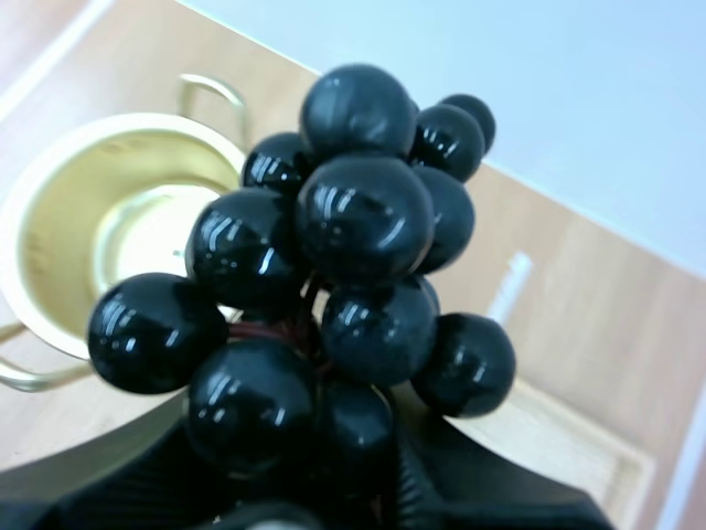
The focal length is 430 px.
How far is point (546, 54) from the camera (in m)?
0.36
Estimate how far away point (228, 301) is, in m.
0.08
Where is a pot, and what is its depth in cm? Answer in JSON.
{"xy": [77, 232], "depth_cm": 29.2}
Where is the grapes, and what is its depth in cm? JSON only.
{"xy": [343, 266], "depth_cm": 7.5}
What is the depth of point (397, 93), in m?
0.08
